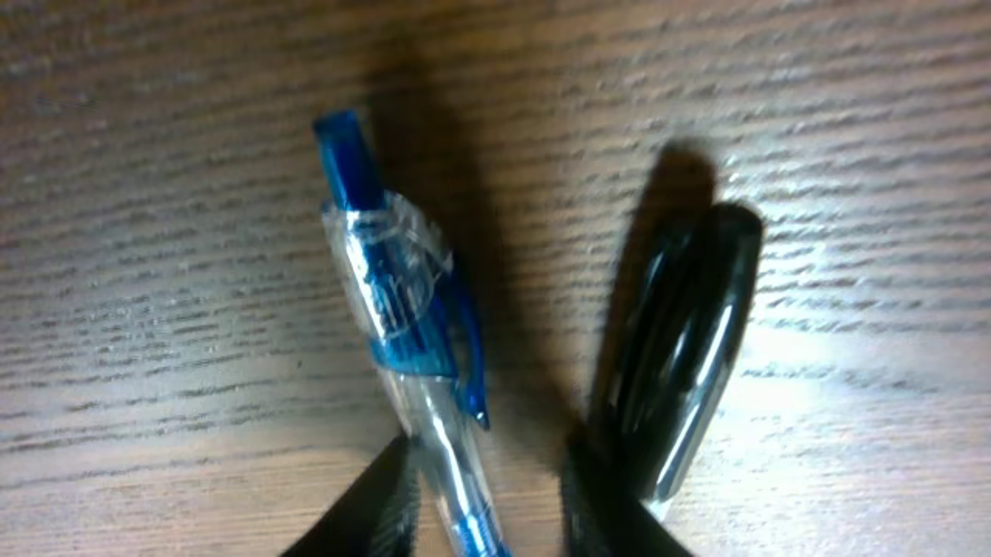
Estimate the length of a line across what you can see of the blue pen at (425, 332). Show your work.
Physical size ≈ 1.6 cm
Edges: (372, 355), (475, 311)
Size in pixels = sqrt((475 - 372)^2 + (355 - 311)^2) = 112 px
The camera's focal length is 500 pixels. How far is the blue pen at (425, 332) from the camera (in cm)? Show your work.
Depth = focal length * physical size / size in pixels = 500 * 1.6 / 112 = 7.1 cm
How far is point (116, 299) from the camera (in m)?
0.08
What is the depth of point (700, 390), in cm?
6.8
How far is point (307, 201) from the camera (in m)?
0.07
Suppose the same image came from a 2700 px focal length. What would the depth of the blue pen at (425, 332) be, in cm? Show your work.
Depth = focal length * physical size / size in pixels = 2700 * 1.6 / 112 = 38.6 cm
